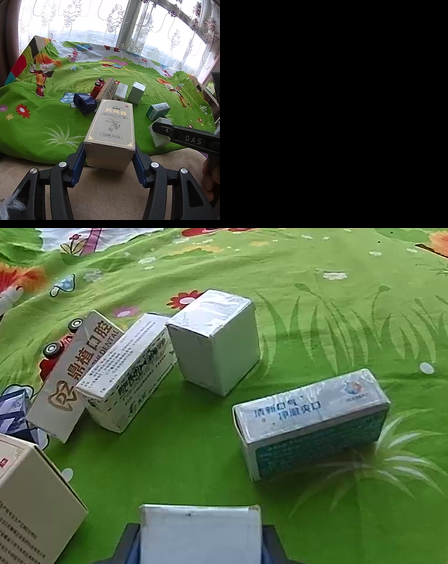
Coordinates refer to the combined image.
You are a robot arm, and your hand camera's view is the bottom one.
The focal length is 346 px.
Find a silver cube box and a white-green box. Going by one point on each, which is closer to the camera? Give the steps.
Silver cube box: at (215, 340), depth ≈ 17.0 cm
White-green box: at (312, 425), depth ≈ 14.0 cm
Comparison: 14.0 < 17.0
Answer: white-green box
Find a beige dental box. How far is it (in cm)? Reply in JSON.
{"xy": [75, 373], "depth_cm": 19.4}
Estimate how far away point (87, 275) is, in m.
0.342
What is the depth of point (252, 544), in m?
0.105
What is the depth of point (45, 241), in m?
0.412
